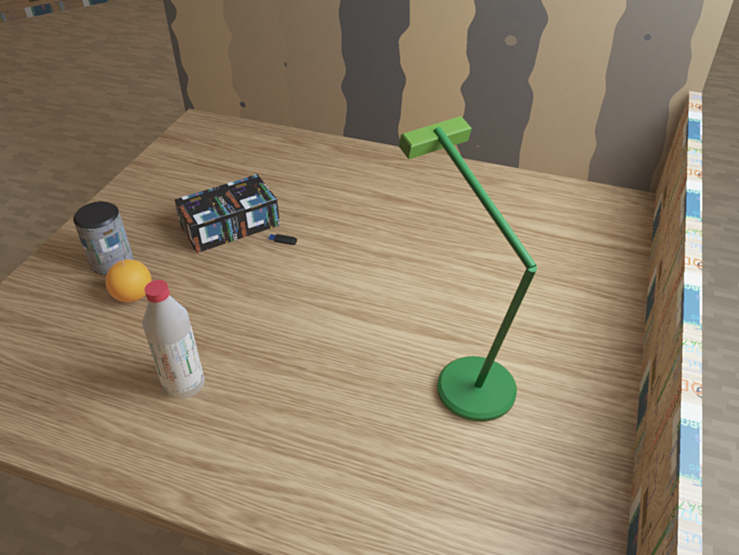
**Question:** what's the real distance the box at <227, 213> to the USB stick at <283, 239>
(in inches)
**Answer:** 4.3 inches

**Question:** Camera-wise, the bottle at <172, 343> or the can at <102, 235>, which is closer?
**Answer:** The bottle

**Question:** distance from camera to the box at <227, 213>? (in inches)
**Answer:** 49.0 inches

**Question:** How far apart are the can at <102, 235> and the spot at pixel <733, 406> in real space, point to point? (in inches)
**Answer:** 61.8 inches

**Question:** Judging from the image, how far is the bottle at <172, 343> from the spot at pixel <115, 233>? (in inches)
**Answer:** 12.8 inches

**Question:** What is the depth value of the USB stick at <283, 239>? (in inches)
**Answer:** 50.1 inches

